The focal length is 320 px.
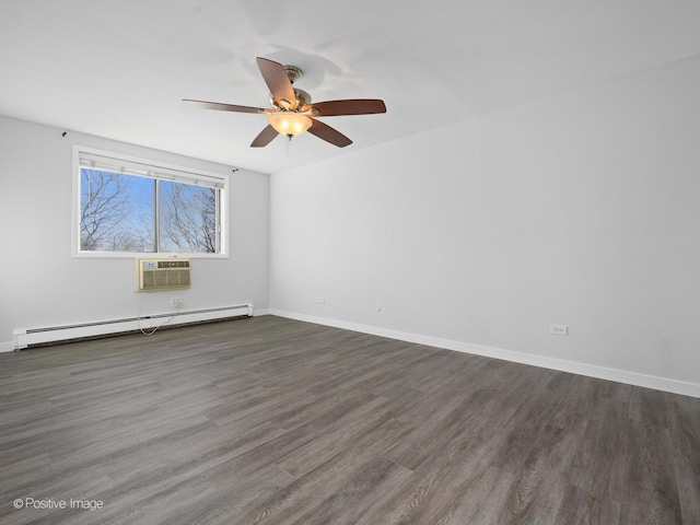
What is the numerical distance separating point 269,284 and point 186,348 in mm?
2476

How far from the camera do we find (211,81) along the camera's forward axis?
2.89 m

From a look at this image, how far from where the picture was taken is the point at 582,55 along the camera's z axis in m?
2.52

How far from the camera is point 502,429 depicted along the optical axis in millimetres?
2018

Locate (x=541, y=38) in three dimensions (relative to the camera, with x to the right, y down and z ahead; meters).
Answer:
(1.38, -1.61, 2.33)

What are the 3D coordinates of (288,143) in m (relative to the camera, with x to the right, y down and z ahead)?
(-0.84, -1.62, 4.42)

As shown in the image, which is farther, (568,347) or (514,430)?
(568,347)

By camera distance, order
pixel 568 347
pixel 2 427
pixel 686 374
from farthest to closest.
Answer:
pixel 568 347 > pixel 686 374 > pixel 2 427

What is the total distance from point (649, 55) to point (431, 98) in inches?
65.6

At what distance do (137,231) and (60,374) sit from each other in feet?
8.11

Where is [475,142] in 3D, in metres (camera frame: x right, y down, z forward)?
(1.41, -1.35, 3.64)

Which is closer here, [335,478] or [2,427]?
[335,478]

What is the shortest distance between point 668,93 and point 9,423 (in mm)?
5291

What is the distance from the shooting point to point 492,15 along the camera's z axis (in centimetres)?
212

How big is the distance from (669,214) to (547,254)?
0.91 meters

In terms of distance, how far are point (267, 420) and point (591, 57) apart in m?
3.61

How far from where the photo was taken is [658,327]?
2.64 metres

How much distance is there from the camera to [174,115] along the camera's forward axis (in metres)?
3.56

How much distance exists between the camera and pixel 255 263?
19.7 feet

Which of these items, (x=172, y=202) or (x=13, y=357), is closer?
(x=13, y=357)

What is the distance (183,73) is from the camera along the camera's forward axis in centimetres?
277

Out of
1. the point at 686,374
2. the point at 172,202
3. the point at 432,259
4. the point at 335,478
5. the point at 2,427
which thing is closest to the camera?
the point at 335,478

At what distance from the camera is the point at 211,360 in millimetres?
3355
